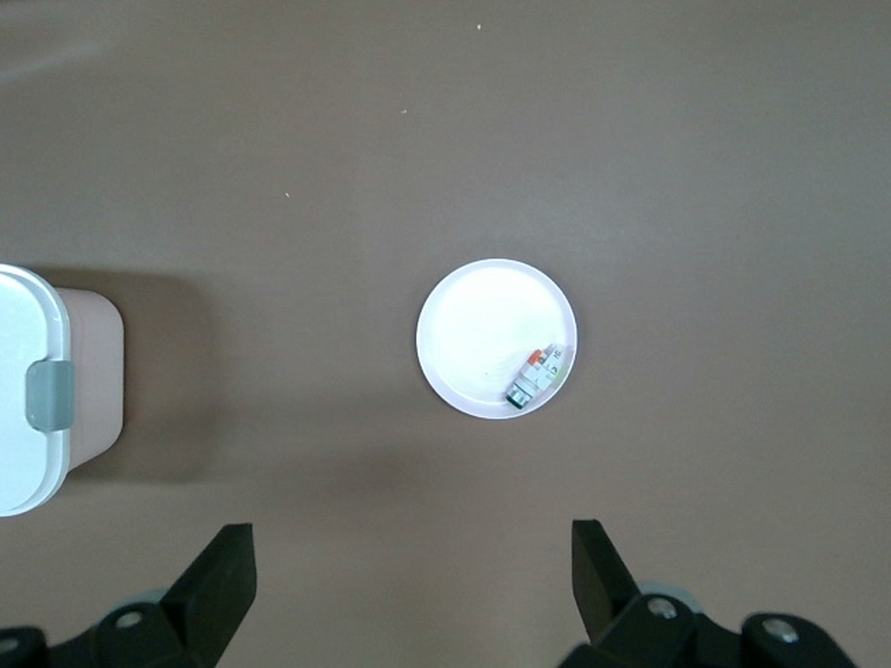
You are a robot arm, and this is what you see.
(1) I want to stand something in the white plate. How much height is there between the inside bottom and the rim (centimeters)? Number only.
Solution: 1.5
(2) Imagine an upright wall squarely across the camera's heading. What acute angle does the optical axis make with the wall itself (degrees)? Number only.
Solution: 4
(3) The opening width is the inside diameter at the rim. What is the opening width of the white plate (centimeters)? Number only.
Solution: 17.2
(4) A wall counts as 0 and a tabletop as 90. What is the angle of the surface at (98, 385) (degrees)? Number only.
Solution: 10
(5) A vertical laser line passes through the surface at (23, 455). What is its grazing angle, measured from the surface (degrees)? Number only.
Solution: 84
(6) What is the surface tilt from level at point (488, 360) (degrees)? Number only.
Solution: 1
